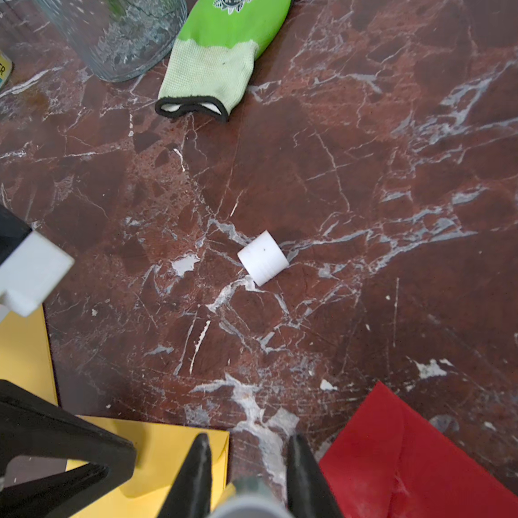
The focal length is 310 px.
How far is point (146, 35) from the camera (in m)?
0.294
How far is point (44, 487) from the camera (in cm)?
15.6
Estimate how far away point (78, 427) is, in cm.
15.5
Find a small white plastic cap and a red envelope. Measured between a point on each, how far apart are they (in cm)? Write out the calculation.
Small white plastic cap: at (261, 256), depth ≈ 17.3 cm
Red envelope: at (412, 489), depth ≈ 13.2 cm
Difference in the image plane ≈ 11.6 cm
Depth difference = 17.3 − 13.2 = 4.1 cm
Total distance = √(difference in the image plane² + depth difference²) = √(11.6² + 4.1²) = 12.3 cm
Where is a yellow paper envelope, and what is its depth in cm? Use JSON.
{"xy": [120, 515], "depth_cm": 17.1}
